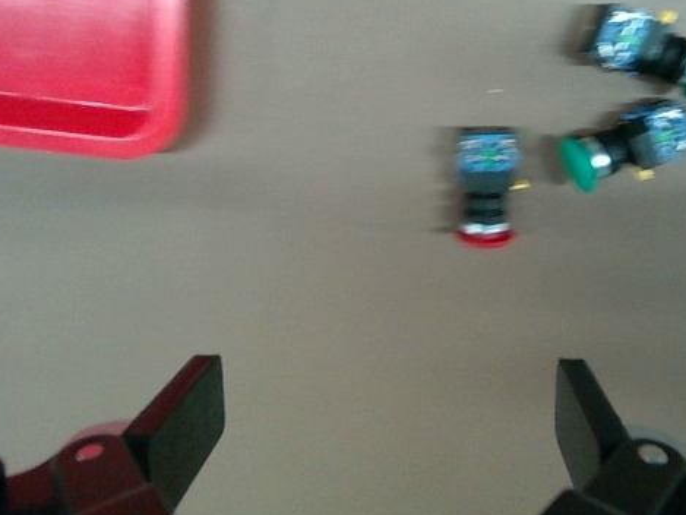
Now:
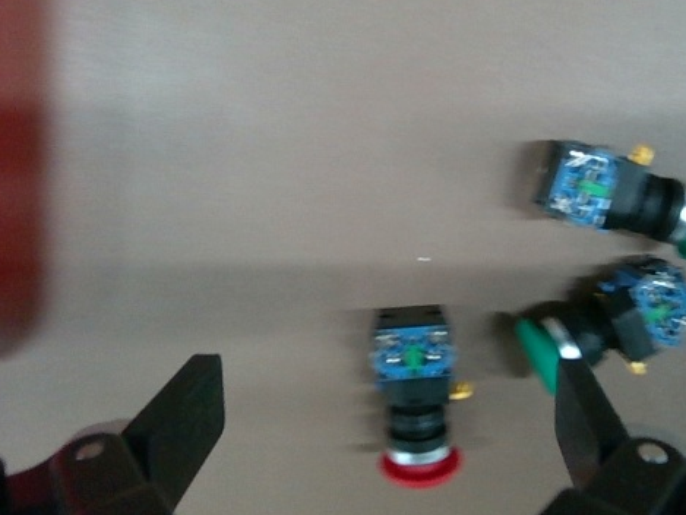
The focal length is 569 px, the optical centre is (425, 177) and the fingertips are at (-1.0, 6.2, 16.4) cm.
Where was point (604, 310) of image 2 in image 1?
[625, 132]
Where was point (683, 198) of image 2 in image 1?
out of view
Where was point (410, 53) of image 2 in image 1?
out of view
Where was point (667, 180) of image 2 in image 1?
[682, 39]
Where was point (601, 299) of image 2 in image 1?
[624, 125]
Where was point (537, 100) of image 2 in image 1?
out of view
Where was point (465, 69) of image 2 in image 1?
out of view
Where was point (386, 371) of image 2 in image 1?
[467, 167]
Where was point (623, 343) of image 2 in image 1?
[637, 156]
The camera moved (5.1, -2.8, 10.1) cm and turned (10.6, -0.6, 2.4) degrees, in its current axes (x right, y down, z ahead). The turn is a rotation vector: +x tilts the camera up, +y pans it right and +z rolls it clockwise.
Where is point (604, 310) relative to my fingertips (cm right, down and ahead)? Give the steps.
Match in image 1: (625, 132)
Lens distortion: small
Corrected for the turn = (625, 132) rotated by (-10.6, 0.6, -2.4) degrees = (632, 229)
Disparity in y = 229 − 310 = -81 px
Pixels from centre = 229 − 177 = 52 px
Depth = (focal length × move down − pixels from centre × move ahead) / disparity = (569 × (-2.8) − 52 × 10.1) / (-81) = (-1593.2 − 525.2) / (-81) = -2118.4 / (-81) = 26.2 cm
Right of the camera = (x − centre x) × depth / focal length = (604 − 425) × 26.2 / 569 = 8.2 cm
Down from the camera = (y − centre y) × depth / focal length = (310 − 177) × 26.2 / 569 = 6.1 cm
From the fingertips = (right, down, depth) − fingertips = (8.2, 6.1, 26.2) − (-1.0, 6.2, 16.4) = (9.2, -0.1, 9.8) cm
If I closed now, would that point be between the fingertips? no
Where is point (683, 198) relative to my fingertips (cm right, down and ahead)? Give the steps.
Match in image 1: out of view, so can't triangulate
Estimated depth ≈ 25.0 cm
Right of the camera = (x − centre x) × depth / focal length = (683 − 425) × 25.0 / 569 = 11.3 cm
Down from the camera = (y − centre y) × depth / focal length = (198 − 177) × 25.0 / 569 = 0.9 cm
From the fingertips = (right, down, depth) − fingertips = (11.3, 0.9, 25.0) − (-1.0, 6.2, 16.4) = (12.3, -5.3, 8.6) cm
If I closed now, would that point be between the fingertips? no
